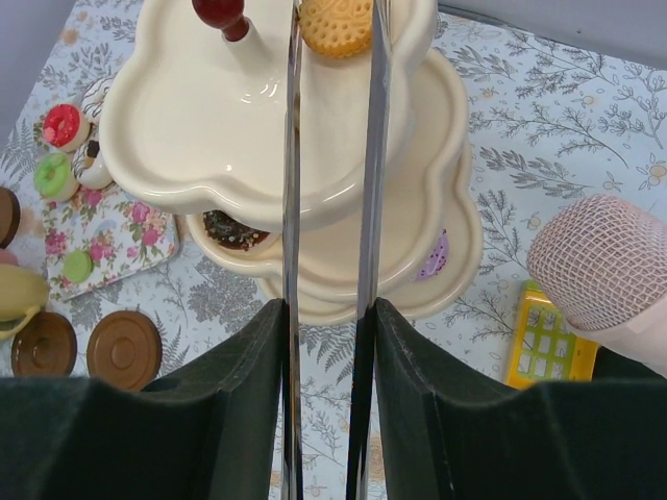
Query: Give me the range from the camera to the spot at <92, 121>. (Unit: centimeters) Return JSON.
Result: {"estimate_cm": 56.3}
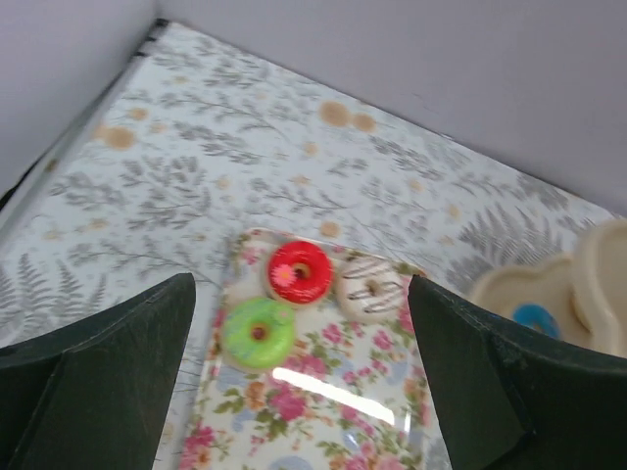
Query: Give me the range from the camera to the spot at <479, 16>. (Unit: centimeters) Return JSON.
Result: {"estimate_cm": 37.3}
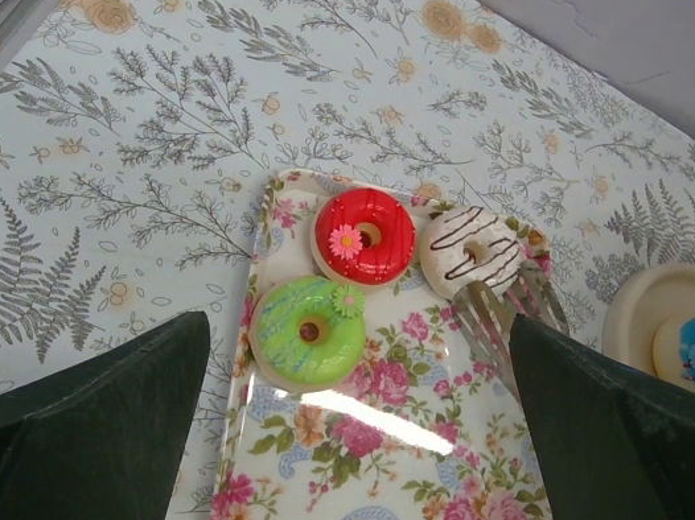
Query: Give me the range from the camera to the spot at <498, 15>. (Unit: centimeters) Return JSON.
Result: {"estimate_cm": 45.5}
